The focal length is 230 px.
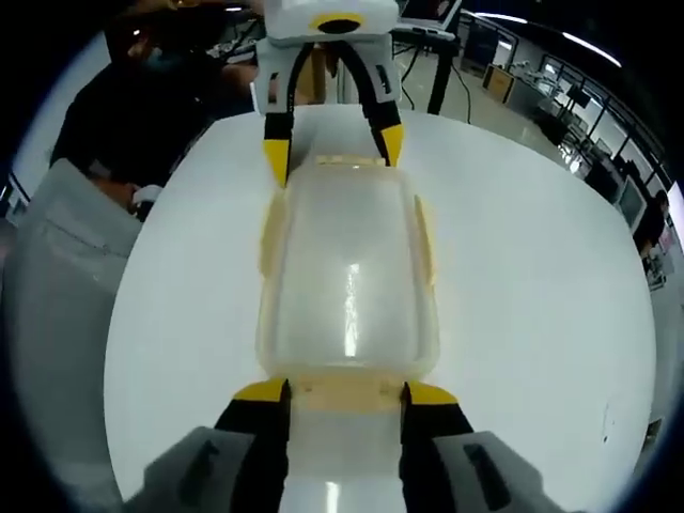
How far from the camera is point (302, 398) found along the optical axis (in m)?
0.108

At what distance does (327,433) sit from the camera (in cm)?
10.9

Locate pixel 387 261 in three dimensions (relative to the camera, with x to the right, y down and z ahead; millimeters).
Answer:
(29, -8, 144)

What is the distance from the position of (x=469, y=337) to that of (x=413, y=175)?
15.6 centimetres

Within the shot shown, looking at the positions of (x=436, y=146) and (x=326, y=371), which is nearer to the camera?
(x=326, y=371)

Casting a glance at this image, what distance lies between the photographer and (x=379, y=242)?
150mm

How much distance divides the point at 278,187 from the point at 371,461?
226mm

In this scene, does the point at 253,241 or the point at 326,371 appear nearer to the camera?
the point at 326,371

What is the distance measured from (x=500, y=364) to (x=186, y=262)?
0.854 feet

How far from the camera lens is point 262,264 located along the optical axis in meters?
0.143

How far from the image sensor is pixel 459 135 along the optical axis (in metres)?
0.251

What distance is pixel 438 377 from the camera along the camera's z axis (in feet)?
0.403

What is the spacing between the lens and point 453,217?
7.01 inches

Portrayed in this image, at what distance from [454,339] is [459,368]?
0.020 meters

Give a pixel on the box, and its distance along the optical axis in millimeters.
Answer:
(345, 286), 136 millimeters

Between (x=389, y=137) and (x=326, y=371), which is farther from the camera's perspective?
(x=389, y=137)

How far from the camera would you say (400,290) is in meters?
0.136

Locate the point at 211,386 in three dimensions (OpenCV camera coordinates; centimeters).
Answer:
(-8.8, 7.6, 11.8)
